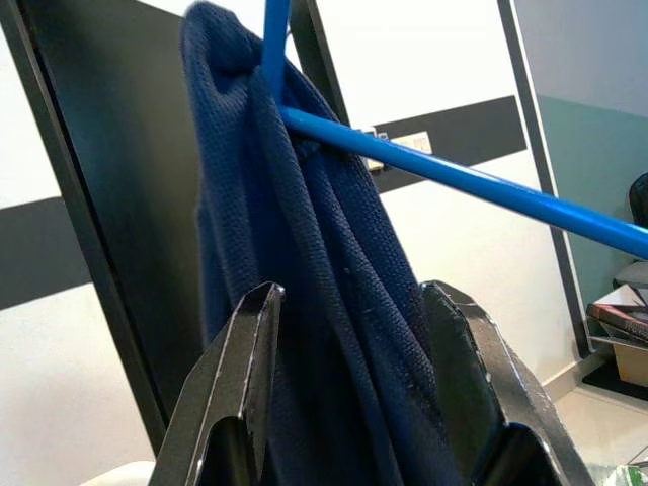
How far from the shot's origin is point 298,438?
12.8 cm

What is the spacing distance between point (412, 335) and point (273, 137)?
7.3cm

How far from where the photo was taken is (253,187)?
126mm

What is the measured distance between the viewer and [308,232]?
12.3 centimetres

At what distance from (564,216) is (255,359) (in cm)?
7.1

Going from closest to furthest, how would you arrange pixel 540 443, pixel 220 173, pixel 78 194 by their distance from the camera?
pixel 540 443
pixel 220 173
pixel 78 194

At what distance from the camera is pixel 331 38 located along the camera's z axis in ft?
3.531

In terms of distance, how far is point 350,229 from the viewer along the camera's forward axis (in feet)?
0.450

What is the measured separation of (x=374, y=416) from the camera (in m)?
0.124

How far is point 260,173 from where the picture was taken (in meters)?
0.131

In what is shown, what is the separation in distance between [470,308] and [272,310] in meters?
0.043

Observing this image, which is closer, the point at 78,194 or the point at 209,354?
the point at 209,354

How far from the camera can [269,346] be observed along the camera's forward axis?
86 millimetres

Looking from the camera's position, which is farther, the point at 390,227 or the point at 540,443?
the point at 390,227

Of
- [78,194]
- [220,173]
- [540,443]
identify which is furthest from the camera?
[78,194]

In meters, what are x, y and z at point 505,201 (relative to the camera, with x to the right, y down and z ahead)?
(0.044, -0.010, 0.101)

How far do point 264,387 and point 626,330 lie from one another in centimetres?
136.7

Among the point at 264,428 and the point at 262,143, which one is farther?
the point at 262,143

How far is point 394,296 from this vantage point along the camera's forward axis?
12.0 cm

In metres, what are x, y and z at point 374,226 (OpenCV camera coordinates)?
(0.015, -0.005, 0.137)

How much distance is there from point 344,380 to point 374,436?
0.019 metres

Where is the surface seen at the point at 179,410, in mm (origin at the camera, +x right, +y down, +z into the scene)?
(-25, 29, 69)

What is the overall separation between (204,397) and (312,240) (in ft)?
0.196
